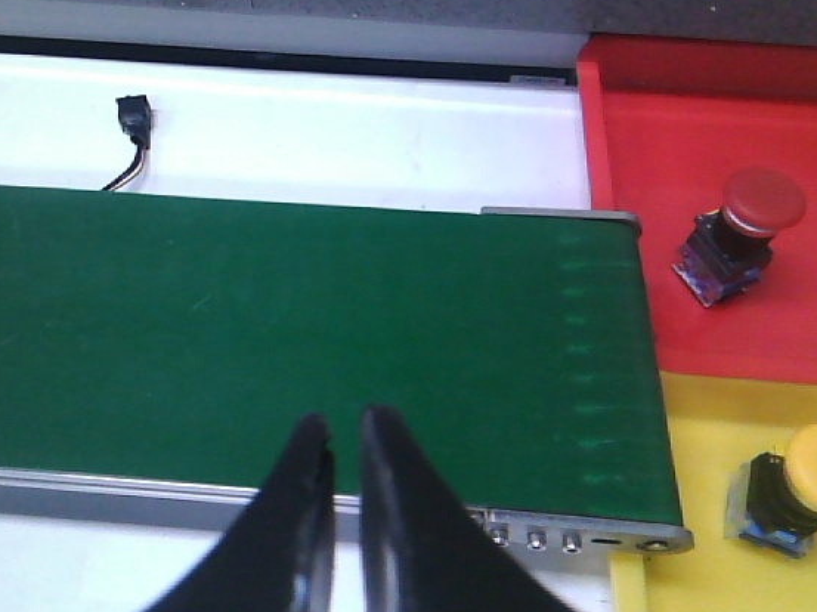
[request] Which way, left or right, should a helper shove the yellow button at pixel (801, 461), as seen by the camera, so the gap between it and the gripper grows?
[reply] Right.
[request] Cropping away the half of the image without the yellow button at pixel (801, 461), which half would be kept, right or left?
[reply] Right.
